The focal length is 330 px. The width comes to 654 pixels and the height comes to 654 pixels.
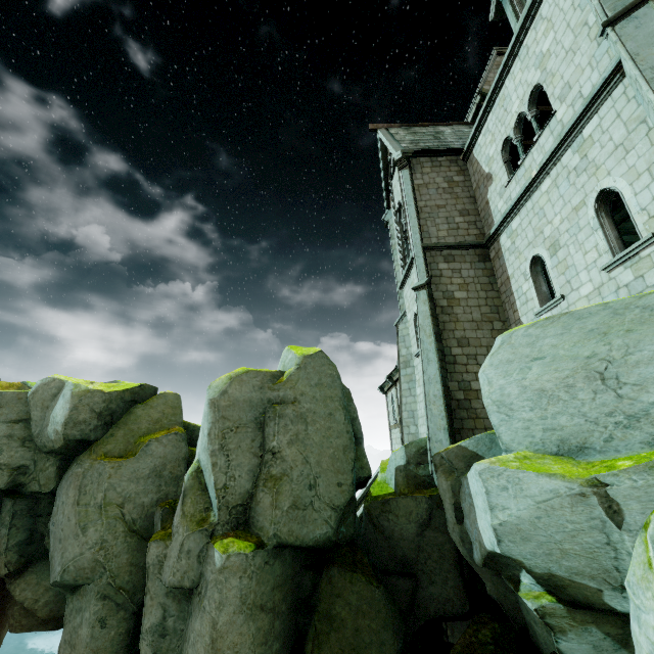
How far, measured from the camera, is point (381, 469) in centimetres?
1311

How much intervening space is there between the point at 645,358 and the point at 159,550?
10806 millimetres

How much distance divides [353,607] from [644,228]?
11.1m

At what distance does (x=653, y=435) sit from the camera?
17.6 ft

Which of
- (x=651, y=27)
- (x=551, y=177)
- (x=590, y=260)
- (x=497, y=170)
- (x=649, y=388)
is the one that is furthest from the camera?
(x=497, y=170)

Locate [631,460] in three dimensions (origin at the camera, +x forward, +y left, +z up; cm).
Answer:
(520, -484, -212)

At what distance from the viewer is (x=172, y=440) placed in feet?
33.7

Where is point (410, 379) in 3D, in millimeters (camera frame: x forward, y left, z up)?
(16531, -4210, -2660)

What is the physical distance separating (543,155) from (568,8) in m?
3.84

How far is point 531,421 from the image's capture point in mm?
6750

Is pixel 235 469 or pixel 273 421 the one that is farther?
pixel 273 421

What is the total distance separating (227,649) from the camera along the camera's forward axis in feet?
21.0

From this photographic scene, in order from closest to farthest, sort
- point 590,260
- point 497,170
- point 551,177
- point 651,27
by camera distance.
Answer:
1. point 651,27
2. point 590,260
3. point 551,177
4. point 497,170

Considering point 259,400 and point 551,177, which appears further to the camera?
point 551,177

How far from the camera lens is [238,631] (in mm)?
6492

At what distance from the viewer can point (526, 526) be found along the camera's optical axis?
5.57m

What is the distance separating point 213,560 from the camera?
22.7ft

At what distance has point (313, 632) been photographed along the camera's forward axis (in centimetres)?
723

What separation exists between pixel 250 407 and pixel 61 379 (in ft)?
19.9

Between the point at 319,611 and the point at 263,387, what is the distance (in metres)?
5.36

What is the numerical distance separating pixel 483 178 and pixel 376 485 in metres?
14.1

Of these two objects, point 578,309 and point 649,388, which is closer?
point 649,388

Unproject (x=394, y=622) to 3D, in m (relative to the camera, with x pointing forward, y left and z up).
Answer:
(7.87, -1.64, -7.12)
